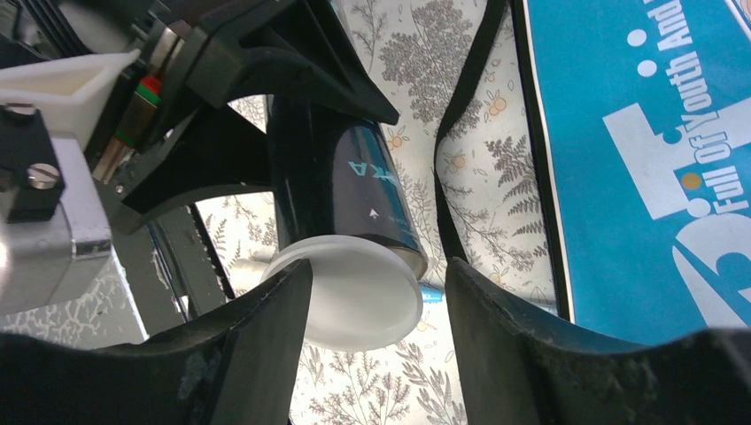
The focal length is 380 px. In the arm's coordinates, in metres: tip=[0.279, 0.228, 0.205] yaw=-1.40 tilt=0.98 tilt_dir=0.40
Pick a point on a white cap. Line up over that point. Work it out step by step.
White cap: at (366, 297)
Going straight down, the gripper lands at: (377, 263)
Error right in the picture ≈ -0.010 m
Error up in the picture ≈ -0.015 m
Picture right, in the arm's axes = (cos(yaw), sin(yaw)) = (cos(-1.40), sin(-1.40)) = (0.170, -0.985)
Picture up, in the arm's axes = (-sin(yaw), cos(yaw)) = (0.985, 0.170)
Move = error right * picture right + error up * picture up = -0.010 * (0.170, -0.985) + (-0.015) * (0.985, 0.170) = (-0.016, 0.007) m
Target = tip + move = (0.279, 0.228) + (-0.016, 0.007) = (0.263, 0.235) m
Distance to move = sqrt((-0.016)^2 + 0.007^2) = 0.017 m
Lined up before moving (within 0.02 m)? 0.017 < 0.02, so yes
